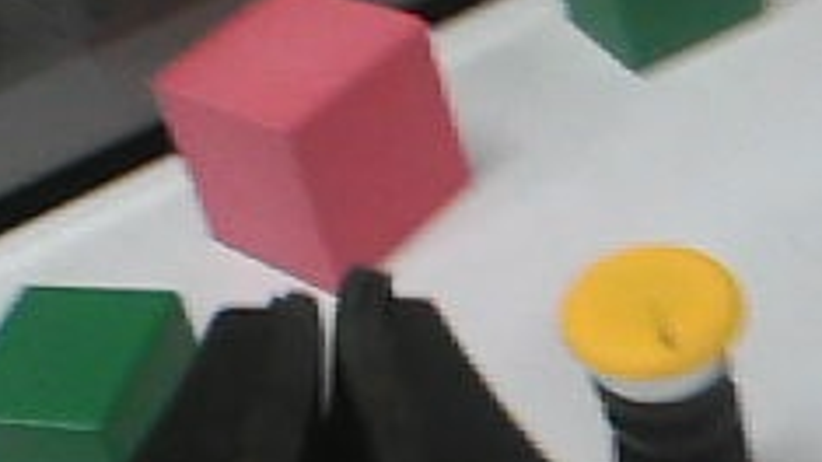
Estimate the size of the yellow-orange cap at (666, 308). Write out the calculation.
Real size: about 3.6 cm
Opposite edges: (567, 342), (736, 285)
Size in the image = sqrt((736 - 567)^2 + (342 - 285)^2) = 178 px
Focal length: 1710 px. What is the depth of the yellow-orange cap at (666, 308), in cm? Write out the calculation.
Distance from the camera = focal length * real size / size in the image = 1710 * 3.6 / 178 = 34.6 cm
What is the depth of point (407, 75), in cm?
49.3
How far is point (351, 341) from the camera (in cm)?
11.3
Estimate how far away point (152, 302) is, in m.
0.434
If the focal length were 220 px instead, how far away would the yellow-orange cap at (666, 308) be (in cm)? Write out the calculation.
Distance from the camera = focal length * real size / size in the image = 220 * 3.6 / 178 = 4.4 cm
